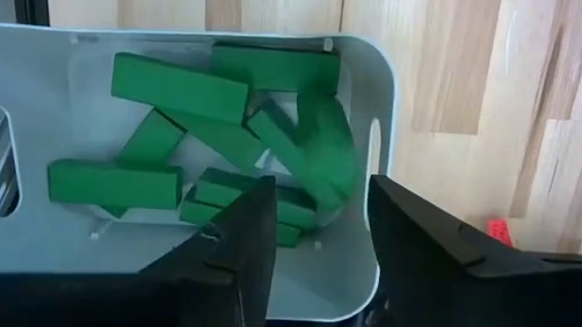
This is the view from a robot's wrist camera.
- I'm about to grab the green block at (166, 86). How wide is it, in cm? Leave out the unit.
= 2.4
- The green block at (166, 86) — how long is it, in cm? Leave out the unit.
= 7.8
